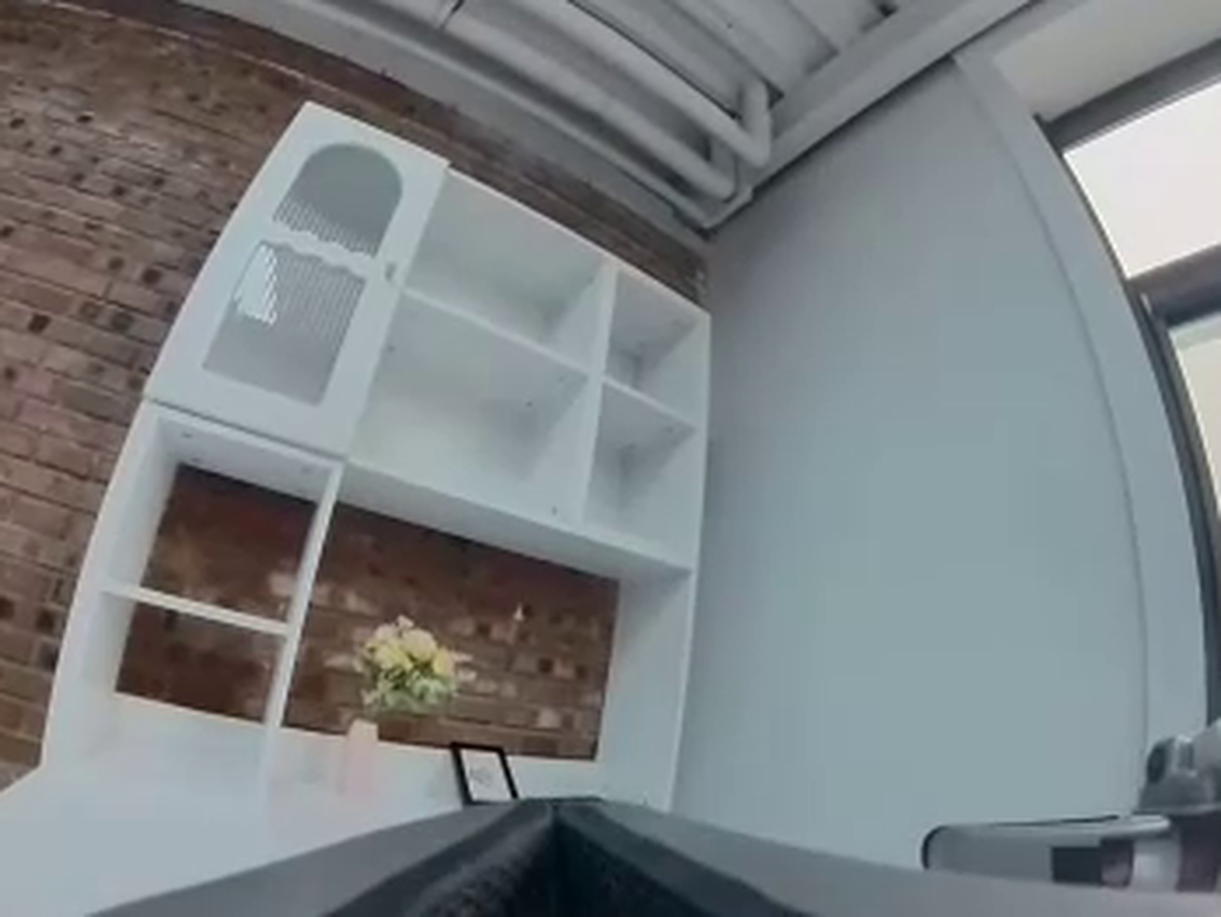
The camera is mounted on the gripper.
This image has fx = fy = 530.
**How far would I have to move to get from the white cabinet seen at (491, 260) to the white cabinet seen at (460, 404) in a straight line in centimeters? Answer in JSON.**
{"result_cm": 33.8}

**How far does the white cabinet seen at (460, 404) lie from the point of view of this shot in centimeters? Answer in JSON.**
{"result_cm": 108.1}

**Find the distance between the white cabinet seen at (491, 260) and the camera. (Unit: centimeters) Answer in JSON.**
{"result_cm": 108.8}

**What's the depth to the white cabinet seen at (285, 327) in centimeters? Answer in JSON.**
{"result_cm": 70.3}

